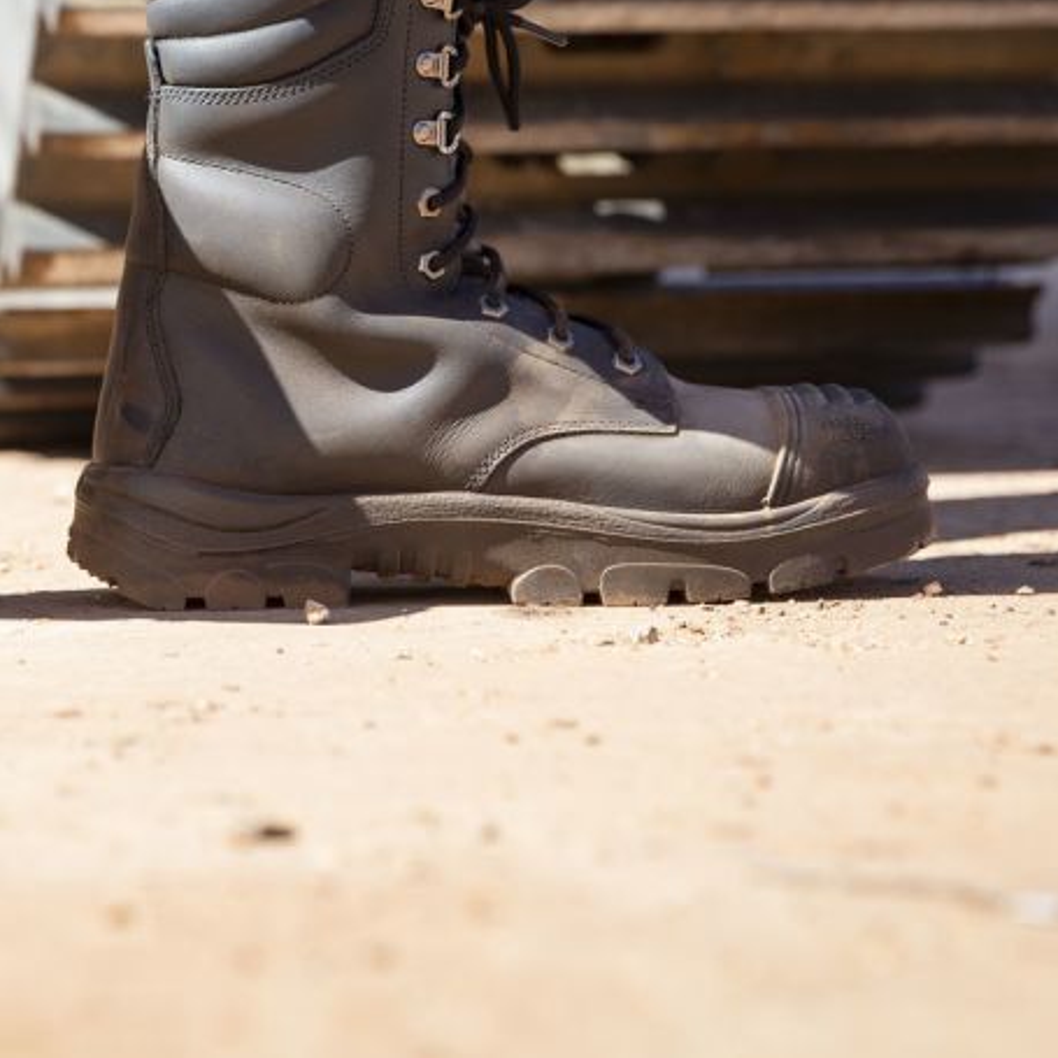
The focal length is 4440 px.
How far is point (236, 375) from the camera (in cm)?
158.2
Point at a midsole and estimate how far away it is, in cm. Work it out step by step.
Pixel: (375, 512)
Opposite edges: (77, 512), (921, 505)
Size in pixels = sqrt((921 - 77)^2 + (512 - 505)^2) = 844 px
True size ≈ 30.0 cm
Distance = focal length * true size / size in pixels = 4440 * 30.0 / 844 = 157.8 cm
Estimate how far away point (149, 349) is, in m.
1.598
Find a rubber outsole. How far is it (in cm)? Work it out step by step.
Pixel: (482, 549)
Opposite edges: (68, 549), (926, 540)
Size in pixels = sqrt((926 - 68)^2 + (549 - 540)^2) = 858 px
True size ≈ 30.6 cm
Distance = focal length * true size / size in pixels = 4440 * 30.6 / 858 = 158.3 cm
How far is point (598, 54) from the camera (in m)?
2.063
